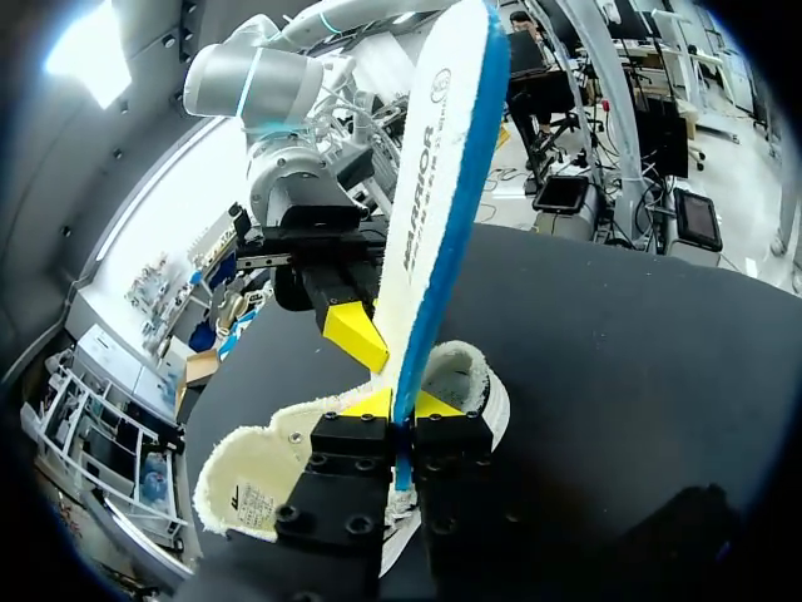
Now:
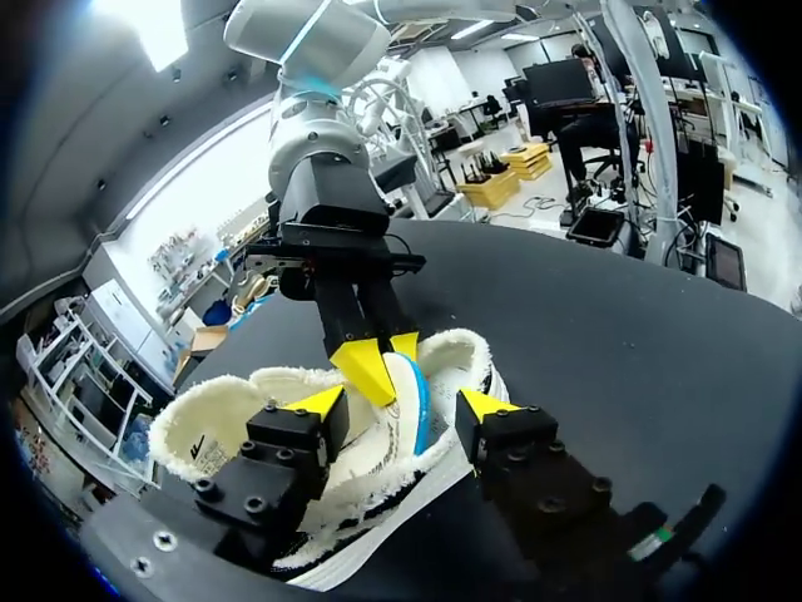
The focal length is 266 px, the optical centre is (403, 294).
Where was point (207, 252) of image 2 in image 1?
[181, 277]
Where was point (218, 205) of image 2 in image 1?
[184, 227]
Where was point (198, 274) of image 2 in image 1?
[176, 300]
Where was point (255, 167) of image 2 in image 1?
[213, 182]
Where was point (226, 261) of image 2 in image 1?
[201, 282]
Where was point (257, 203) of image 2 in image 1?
[221, 219]
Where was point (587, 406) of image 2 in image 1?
[565, 393]
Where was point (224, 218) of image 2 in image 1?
[192, 240]
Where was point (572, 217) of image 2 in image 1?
[536, 185]
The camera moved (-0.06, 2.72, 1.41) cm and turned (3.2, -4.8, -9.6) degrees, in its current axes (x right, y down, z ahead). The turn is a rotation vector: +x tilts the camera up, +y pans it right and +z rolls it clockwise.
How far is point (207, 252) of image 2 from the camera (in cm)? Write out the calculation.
Same point in image 1: (181, 277)
Lens distortion: too large to triangulate
Estimated depth ≈ 347.4 cm
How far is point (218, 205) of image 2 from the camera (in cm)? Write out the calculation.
Same point in image 1: (184, 227)
Lens distortion: too large to triangulate
Estimated depth ≈ 339.0 cm
